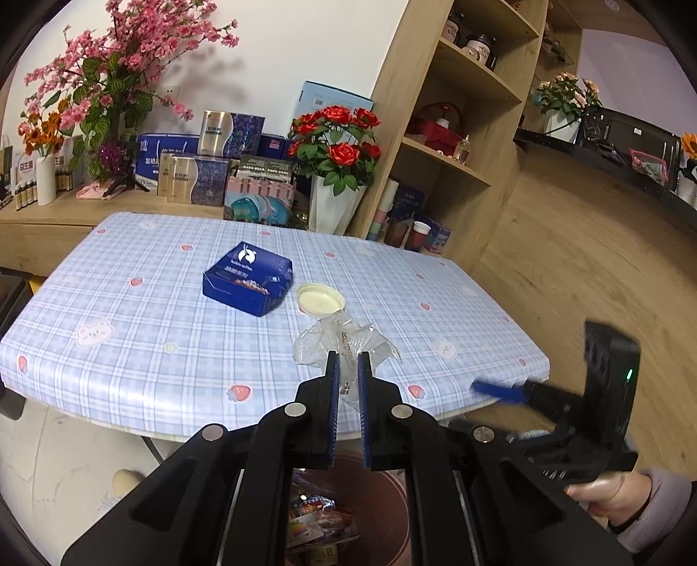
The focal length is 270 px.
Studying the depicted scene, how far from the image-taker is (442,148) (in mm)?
888

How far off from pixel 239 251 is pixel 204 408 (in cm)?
32.2

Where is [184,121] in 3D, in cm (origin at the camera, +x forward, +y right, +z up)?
(75.4, -63.3, 65.7)

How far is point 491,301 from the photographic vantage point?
2.585 ft

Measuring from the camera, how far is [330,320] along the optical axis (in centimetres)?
16.2

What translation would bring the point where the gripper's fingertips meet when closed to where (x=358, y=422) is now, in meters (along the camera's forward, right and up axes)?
(0.188, 0.016, -0.139)

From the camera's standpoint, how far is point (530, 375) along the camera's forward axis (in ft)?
1.704

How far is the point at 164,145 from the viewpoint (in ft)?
2.313

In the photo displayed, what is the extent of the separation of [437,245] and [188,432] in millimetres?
1046

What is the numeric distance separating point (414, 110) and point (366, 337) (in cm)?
108.6

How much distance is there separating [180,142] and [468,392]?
3.706ft

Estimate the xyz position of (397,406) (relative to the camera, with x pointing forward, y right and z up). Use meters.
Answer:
(0.078, 0.016, -0.037)

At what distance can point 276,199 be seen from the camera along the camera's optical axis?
0.711 m

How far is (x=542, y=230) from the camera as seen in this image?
745 millimetres

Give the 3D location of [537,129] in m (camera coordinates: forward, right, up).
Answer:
(0.787, 0.831, 0.697)

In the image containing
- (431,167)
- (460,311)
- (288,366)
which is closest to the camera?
(288,366)

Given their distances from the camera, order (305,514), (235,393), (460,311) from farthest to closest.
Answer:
(460,311), (305,514), (235,393)

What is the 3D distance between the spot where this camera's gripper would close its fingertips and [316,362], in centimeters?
2.9

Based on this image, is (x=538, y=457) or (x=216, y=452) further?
(x=538, y=457)

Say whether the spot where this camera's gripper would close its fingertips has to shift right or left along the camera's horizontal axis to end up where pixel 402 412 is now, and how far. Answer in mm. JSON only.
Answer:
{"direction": "right", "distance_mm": 17}

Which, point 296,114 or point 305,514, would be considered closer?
point 305,514

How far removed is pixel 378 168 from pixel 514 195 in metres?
0.569

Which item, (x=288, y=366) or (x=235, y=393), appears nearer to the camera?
(x=235, y=393)

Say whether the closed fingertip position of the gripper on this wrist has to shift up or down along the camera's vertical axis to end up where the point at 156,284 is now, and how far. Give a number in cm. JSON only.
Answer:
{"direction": "up", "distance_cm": 4.3}

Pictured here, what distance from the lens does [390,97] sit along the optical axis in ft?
2.389

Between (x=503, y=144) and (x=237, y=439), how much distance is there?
3.594 feet

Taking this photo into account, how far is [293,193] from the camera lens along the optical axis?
0.721m
